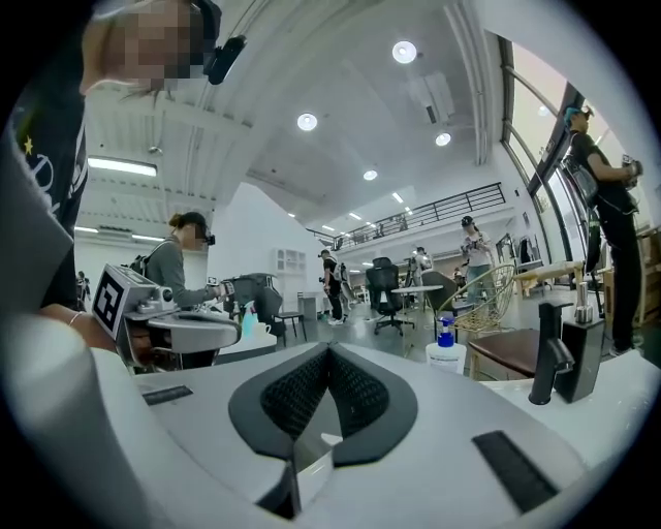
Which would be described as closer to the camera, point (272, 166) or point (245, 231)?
point (245, 231)

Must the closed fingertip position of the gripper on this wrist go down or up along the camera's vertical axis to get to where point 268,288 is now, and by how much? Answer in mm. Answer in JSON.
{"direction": "down", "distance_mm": 293}

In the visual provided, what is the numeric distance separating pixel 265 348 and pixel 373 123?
19.160ft

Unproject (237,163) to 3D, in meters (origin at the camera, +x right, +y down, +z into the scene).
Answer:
(-1.221, -1.297, 1.625)

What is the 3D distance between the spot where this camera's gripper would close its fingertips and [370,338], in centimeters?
226.4

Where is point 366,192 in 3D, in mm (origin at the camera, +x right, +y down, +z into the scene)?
(1659, -3399, 6942)

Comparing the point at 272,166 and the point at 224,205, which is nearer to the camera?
the point at 224,205

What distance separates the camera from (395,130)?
3.904 metres

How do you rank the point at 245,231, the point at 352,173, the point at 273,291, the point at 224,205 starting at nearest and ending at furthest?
the point at 273,291 < the point at 224,205 < the point at 245,231 < the point at 352,173

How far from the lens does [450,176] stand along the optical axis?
465.8 cm

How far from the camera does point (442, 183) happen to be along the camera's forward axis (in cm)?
504.2

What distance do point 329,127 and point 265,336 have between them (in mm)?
5530

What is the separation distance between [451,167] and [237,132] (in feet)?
22.273

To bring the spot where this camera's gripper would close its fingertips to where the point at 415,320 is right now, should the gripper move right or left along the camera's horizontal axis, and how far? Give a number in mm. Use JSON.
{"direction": "right", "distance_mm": 1477}

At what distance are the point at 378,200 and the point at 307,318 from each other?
6.150m

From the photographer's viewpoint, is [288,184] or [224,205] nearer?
[224,205]

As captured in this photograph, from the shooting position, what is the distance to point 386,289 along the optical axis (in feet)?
6.879

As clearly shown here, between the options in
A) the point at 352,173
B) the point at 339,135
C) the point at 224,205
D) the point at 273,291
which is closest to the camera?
the point at 273,291

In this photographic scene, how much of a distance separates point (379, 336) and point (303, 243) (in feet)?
11.173

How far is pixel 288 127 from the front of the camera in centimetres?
371.1

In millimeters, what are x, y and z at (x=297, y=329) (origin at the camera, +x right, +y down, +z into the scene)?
(-667, 1305, 2933)

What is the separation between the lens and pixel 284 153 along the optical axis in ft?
15.481

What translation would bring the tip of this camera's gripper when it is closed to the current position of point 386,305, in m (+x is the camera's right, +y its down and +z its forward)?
(0.783, 0.528, 1.961)

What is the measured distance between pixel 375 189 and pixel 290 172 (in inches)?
150.87

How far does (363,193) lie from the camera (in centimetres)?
704.2

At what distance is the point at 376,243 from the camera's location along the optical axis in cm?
617.5

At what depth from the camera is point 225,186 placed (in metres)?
2.002
